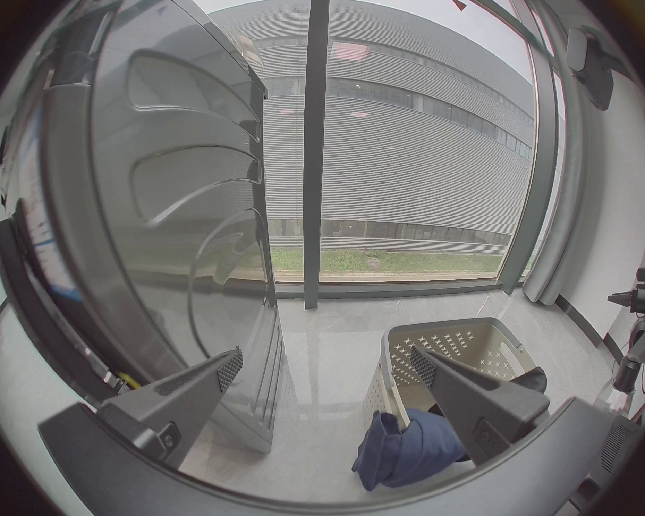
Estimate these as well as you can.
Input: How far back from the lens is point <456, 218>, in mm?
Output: approx. 870 millimeters
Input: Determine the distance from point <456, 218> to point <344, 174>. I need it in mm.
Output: approx. 690 millimeters
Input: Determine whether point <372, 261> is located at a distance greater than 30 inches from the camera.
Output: yes
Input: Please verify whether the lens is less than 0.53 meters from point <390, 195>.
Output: no
